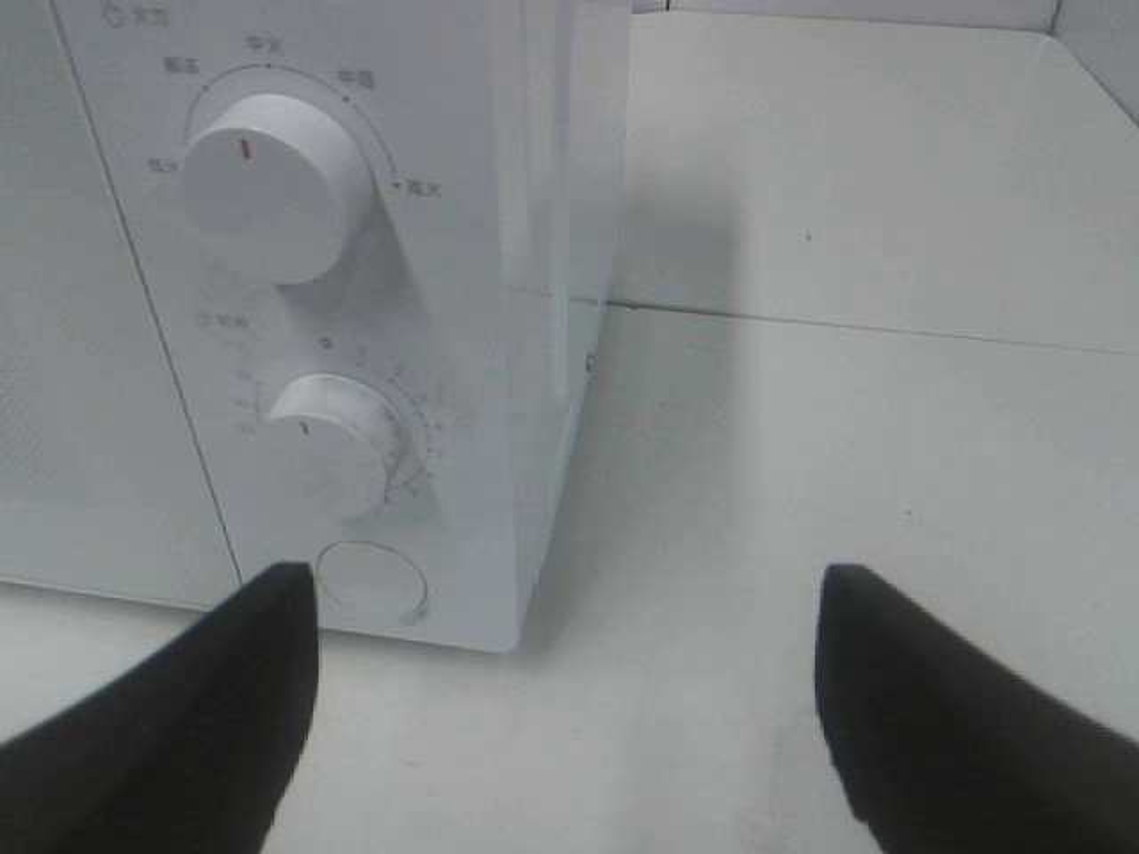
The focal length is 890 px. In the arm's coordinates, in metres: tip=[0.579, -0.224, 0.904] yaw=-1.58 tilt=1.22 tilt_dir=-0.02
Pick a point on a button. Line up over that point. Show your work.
Button: at (376, 584)
Going straight down, the gripper lands: below the picture
Offset right in the picture: about -0.054 m
Offset up in the picture: about 0.105 m
Picture right, in the arm's axes = (cos(yaw), sin(yaw)) = (cos(-1.58), sin(-1.58)) = (-0.009, -1.000)
Picture up, in the arm's axes = (-sin(yaw), cos(yaw)) = (1.000, -0.009)
Move = offset right * picture right + offset up * picture up = -0.054 * (-0.009, -1.000) + 0.105 * (1.000, -0.009) = (0.105, 0.053) m
New position = tip + move = (0.579, -0.224) + (0.105, 0.053) = (0.684, -0.171) m
Length of the move = sqrt(0.105^2 + 0.053^2) = 0.118 m
Lined up already (within 0.02 m)? 0.118 >= 0.02, so no
